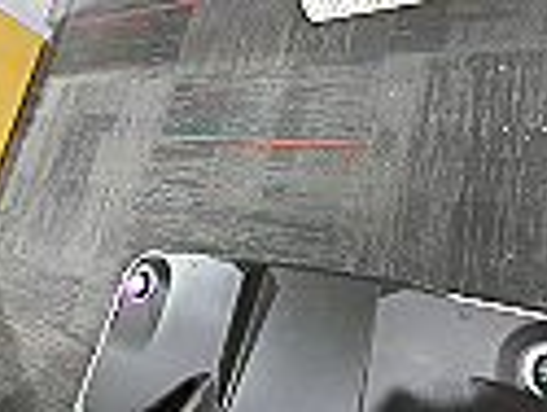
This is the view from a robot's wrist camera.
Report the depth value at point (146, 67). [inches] roughly 46.9 in
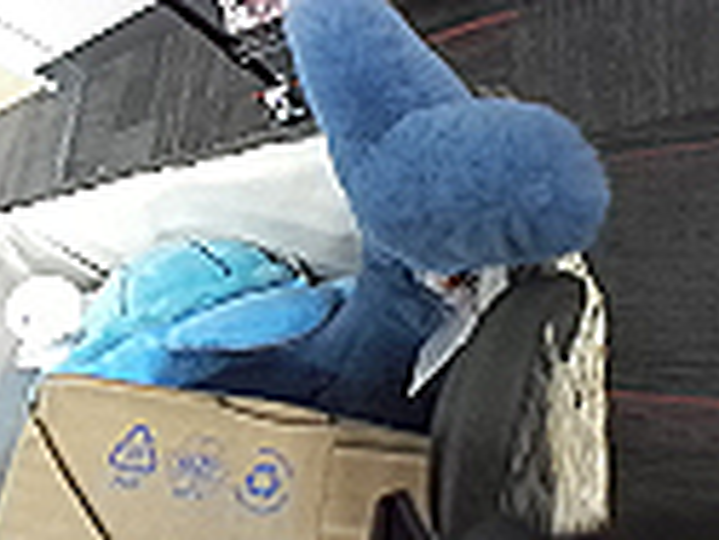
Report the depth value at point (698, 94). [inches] roughly 26.6 in
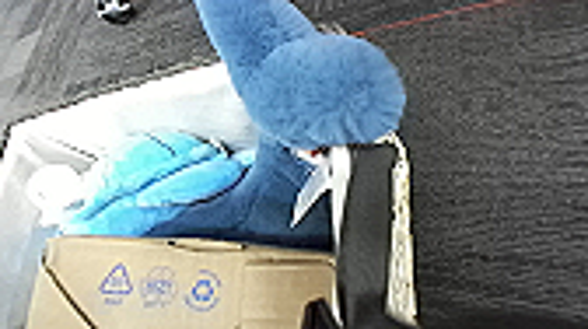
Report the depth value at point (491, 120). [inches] roughly 10.8 in
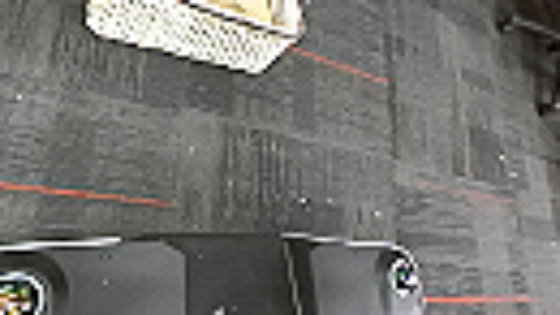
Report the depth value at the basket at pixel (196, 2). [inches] roughly 26.6 in
